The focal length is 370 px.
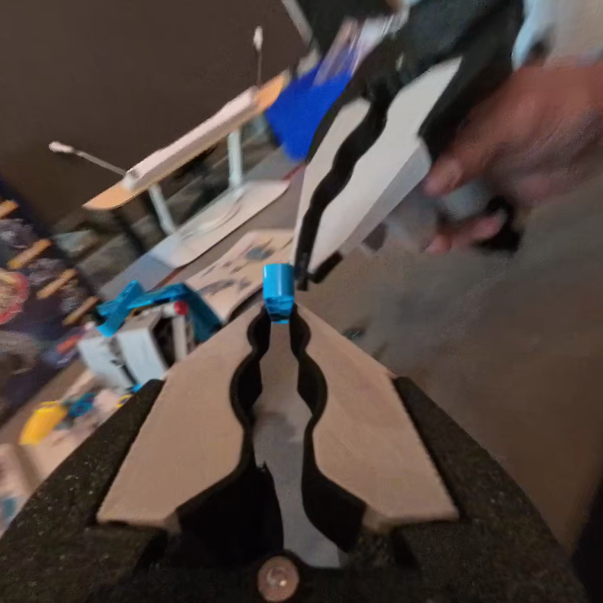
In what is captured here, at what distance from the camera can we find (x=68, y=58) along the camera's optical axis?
0.44 metres

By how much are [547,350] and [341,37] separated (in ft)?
2.18

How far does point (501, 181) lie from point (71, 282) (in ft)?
1.48

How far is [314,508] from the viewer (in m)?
0.07

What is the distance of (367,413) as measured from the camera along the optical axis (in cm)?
8.3

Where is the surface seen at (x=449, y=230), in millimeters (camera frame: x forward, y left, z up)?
(229, -86, 40)

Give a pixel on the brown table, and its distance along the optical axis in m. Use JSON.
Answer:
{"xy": [486, 353], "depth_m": 0.230}

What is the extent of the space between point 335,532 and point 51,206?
496 millimetres

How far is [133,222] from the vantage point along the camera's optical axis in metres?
3.45

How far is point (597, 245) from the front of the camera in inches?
10.42

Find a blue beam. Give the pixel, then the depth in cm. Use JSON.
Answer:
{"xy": [278, 292], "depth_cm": 11.4}

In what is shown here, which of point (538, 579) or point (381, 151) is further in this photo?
point (381, 151)

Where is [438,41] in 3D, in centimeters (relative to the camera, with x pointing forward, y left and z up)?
(17.6, -5.8, 11.0)

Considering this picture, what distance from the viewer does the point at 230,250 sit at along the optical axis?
1.661ft

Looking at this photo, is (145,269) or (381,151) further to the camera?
(145,269)

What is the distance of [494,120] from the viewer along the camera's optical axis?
0.589ft

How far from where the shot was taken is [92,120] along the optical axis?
0.45 meters

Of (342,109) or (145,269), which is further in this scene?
(145,269)

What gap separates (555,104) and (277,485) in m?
0.24
